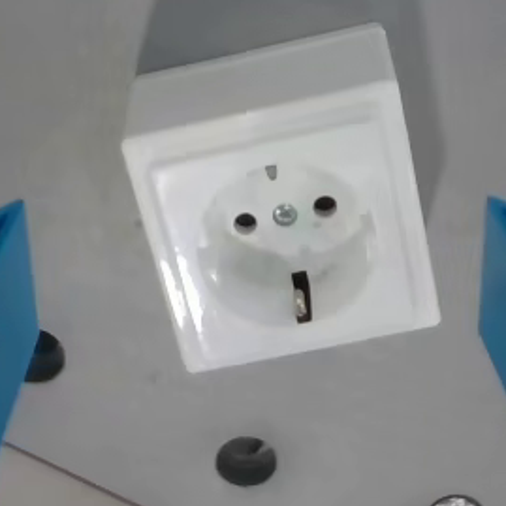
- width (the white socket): 61mm
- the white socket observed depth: 244mm
